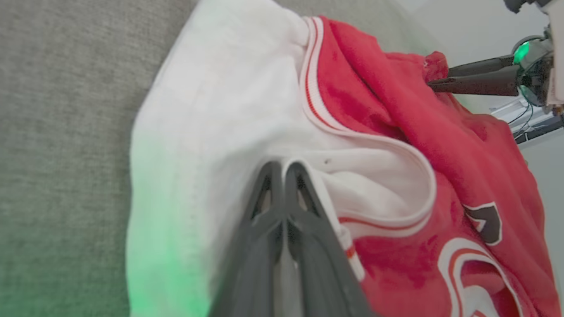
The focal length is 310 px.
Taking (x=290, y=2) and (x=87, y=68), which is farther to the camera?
(x=290, y=2)

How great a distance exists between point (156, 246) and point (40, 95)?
0.166 feet

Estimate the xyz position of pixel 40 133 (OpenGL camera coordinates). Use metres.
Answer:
(-0.062, 0.006, -0.080)

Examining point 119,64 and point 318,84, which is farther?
point 318,84

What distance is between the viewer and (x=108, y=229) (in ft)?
0.278

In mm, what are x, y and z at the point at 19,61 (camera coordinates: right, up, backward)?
(-70, 26, -80)

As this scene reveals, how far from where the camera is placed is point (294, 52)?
128 millimetres

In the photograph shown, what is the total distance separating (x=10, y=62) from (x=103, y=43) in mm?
25

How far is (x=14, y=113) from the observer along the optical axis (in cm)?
7.7

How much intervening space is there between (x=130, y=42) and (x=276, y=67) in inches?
2.05

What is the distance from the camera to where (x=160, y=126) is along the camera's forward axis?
0.291ft

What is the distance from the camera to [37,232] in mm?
75

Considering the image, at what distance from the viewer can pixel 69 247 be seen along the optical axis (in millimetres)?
79

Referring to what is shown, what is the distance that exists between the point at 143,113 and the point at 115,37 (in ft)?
0.098

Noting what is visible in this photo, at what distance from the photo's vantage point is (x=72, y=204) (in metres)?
0.081

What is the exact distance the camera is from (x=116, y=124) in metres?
0.091

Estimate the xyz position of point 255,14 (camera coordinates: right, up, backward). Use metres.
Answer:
(-0.010, 0.056, -0.115)

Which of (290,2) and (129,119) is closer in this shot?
(129,119)

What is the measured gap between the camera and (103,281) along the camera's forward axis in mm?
82

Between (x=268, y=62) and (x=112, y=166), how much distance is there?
64mm

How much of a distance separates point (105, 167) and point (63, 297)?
0.032 meters
